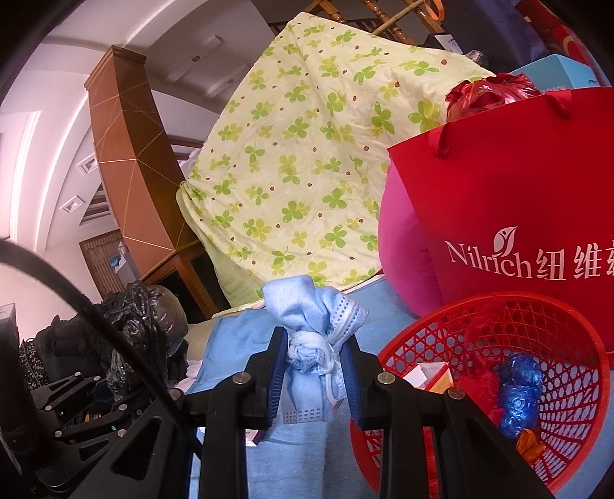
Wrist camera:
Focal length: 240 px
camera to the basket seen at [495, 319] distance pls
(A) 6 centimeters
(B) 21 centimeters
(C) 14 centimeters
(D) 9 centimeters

(B)

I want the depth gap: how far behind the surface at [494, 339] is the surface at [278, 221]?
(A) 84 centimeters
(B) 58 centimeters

(A)

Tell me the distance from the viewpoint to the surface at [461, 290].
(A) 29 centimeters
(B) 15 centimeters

(A)

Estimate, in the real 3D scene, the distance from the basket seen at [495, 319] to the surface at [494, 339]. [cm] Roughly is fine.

3 centimeters.

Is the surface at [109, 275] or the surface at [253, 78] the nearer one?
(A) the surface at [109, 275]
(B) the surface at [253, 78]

(B)

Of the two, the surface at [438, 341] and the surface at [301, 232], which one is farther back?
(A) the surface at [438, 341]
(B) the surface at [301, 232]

(B)

